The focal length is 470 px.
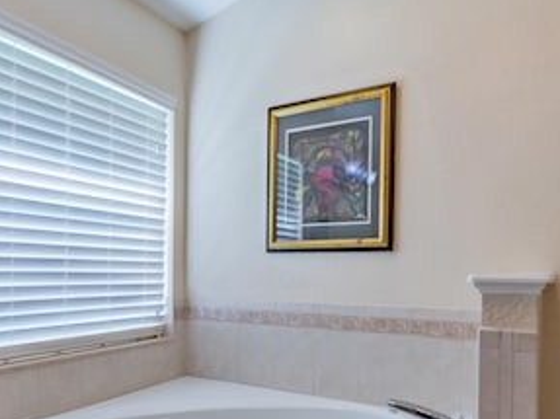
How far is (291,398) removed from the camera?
2.24m

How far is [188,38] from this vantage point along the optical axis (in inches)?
115

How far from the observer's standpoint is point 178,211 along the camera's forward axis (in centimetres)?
274

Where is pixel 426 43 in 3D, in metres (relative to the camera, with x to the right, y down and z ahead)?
(0.60, -0.69, 2.29)

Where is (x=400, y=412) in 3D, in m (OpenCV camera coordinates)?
(0.50, 0.87, 1.99)

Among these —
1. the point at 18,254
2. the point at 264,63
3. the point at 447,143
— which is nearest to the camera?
the point at 18,254

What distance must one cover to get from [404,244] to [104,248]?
1423mm

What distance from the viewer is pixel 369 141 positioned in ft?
7.67

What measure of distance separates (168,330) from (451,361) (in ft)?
4.80

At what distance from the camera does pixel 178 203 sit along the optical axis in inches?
108

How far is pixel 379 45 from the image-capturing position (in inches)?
93.9

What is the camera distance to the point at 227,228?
2.62 meters

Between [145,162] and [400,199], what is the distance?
4.36ft

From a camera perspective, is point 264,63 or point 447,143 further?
point 264,63

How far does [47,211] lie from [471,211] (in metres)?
1.80

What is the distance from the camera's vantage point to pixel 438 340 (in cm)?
208

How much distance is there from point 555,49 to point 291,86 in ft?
3.58

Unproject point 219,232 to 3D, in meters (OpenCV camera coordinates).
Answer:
(-0.36, 0.15, 2.65)

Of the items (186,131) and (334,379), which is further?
(186,131)

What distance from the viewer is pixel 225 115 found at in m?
2.73

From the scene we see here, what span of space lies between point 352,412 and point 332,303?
1.68 ft

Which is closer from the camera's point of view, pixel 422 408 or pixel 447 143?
pixel 422 408

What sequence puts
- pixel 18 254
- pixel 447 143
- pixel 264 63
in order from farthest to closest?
pixel 264 63, pixel 447 143, pixel 18 254
